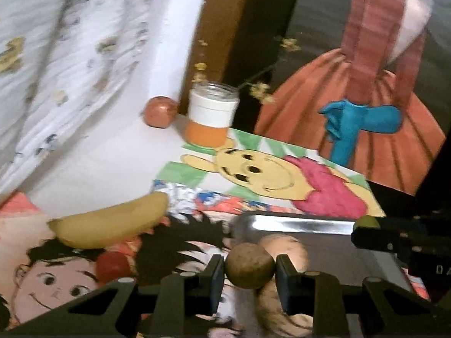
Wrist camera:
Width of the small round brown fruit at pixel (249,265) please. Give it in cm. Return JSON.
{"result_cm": 2.6}

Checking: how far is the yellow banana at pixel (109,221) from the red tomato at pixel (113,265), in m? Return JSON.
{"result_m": 0.050}

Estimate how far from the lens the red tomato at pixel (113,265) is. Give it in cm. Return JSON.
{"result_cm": 20.5}

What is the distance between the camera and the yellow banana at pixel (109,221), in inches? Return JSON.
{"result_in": 9.4}

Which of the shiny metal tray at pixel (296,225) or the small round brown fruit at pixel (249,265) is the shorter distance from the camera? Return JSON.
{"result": "small round brown fruit"}

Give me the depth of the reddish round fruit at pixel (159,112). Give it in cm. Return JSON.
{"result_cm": 49.1}

